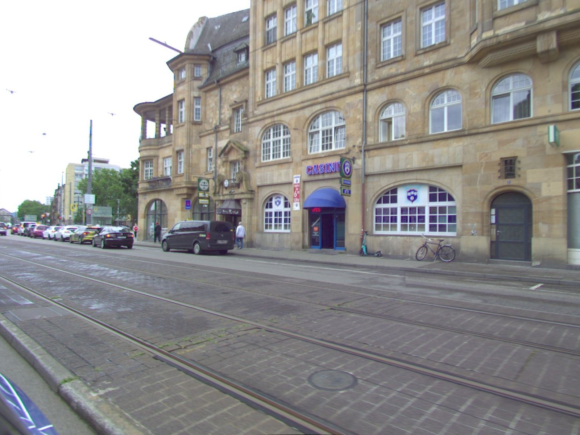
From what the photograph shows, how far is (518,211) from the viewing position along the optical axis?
1381 cm

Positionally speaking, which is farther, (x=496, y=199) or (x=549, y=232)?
(x=496, y=199)

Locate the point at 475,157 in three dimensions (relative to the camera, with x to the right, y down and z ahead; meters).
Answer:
(7.65, -2.41, 14.65)

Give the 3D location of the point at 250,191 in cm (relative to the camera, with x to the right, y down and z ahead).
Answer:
(-259, -166, 2392)

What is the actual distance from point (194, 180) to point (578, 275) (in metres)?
24.6

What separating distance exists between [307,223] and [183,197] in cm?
1294

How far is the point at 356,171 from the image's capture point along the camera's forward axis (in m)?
18.6

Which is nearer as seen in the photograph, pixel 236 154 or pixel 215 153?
pixel 236 154

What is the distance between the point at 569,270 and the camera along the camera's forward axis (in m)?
12.3

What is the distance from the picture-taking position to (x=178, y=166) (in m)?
30.0

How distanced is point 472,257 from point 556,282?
4.24 meters

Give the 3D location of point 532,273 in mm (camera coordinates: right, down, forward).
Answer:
(7979, 1806, 11644)

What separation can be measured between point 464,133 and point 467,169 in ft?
4.75

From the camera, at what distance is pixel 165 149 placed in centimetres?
3261

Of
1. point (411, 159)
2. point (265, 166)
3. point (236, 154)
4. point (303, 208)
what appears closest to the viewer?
point (411, 159)

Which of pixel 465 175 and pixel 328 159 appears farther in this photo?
pixel 328 159

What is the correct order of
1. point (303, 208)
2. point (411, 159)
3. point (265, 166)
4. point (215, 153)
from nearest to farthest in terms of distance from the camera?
point (411, 159)
point (303, 208)
point (265, 166)
point (215, 153)

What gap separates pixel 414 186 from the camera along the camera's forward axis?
1680 centimetres

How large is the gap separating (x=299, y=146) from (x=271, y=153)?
2690 mm

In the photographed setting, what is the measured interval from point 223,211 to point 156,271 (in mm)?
13491

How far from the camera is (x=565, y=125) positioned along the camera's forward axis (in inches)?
494

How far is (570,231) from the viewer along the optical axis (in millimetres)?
12654

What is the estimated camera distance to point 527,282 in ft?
35.3
